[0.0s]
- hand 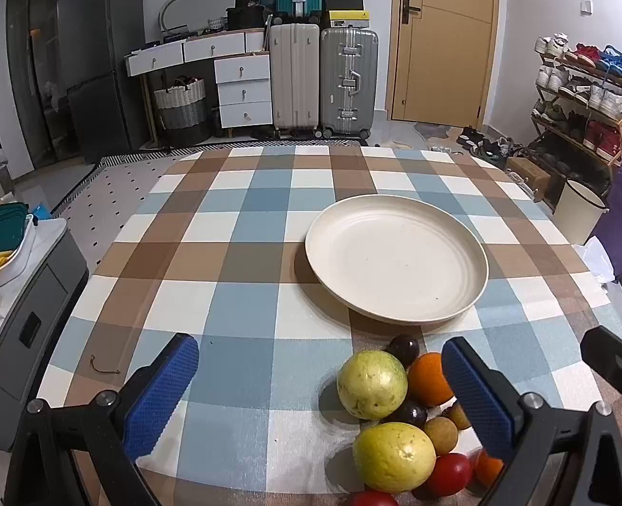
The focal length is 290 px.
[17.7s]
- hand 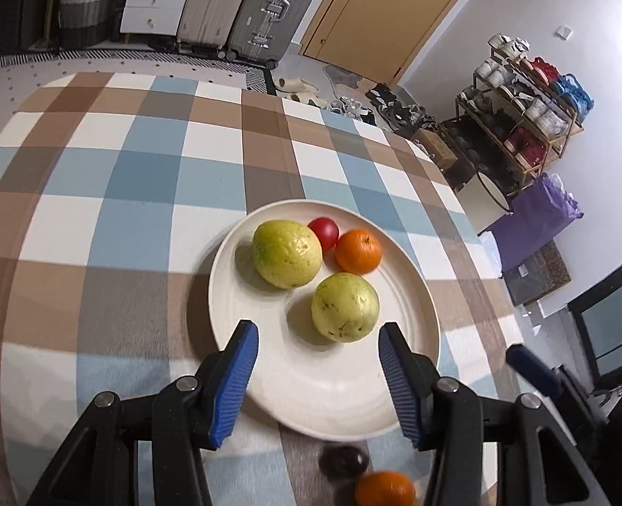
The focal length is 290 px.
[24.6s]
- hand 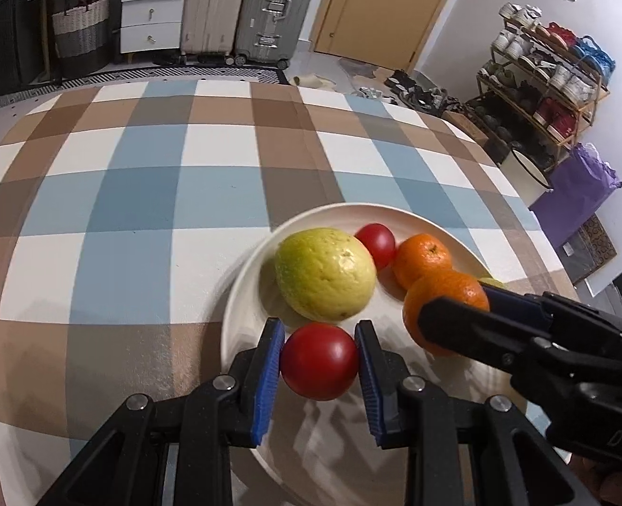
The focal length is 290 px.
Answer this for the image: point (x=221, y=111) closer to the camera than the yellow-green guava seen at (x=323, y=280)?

no

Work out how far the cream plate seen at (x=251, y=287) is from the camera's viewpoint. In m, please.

The camera is 0.168 m from the cream plate seen at (x=251, y=287).

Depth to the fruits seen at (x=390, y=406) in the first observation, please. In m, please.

About 0.182 m from the camera.

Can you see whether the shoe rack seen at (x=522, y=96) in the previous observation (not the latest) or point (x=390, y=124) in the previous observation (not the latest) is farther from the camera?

Point (x=390, y=124) in the previous observation (not the latest) is more distant.

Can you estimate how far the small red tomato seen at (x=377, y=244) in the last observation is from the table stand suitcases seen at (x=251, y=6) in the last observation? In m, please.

It's about 1.879 m.

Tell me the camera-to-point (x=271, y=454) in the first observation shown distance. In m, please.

I'd estimate 0.189 m.

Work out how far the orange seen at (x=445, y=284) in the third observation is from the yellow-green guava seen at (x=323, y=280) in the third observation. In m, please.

Roughly 0.064 m.

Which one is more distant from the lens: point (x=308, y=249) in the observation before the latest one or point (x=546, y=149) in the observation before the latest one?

The more distant is point (x=546, y=149) in the observation before the latest one.

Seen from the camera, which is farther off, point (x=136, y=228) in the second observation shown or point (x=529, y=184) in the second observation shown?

Point (x=529, y=184) in the second observation shown is the farther one.

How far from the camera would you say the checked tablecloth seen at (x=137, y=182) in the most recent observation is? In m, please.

It's roughly 0.214 m from the lens.

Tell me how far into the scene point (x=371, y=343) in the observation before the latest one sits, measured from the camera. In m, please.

I'd say 0.263 m.

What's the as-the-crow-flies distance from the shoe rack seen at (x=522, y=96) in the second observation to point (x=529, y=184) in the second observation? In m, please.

Just about 0.531 m.

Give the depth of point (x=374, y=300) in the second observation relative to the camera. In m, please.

It's about 0.229 m away.

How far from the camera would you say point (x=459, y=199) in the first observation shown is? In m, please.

0.479 m, roughly.

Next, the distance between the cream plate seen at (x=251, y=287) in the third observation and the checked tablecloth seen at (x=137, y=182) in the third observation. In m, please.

My estimate is 0.147 m.

